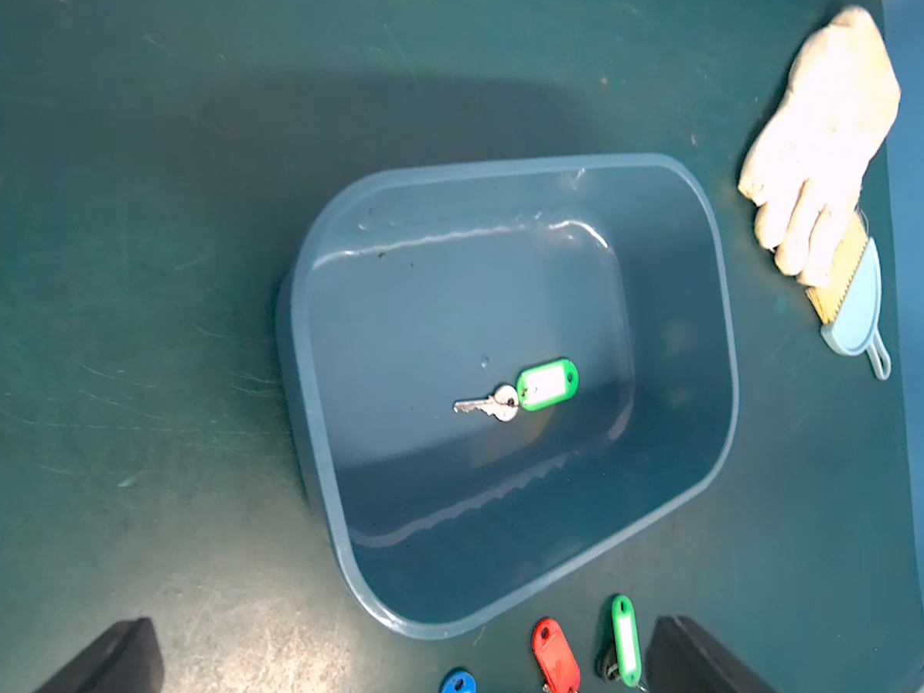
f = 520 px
**How far the fingers are from the green-tagged key near <549, 383>? Round it.**
~9 in

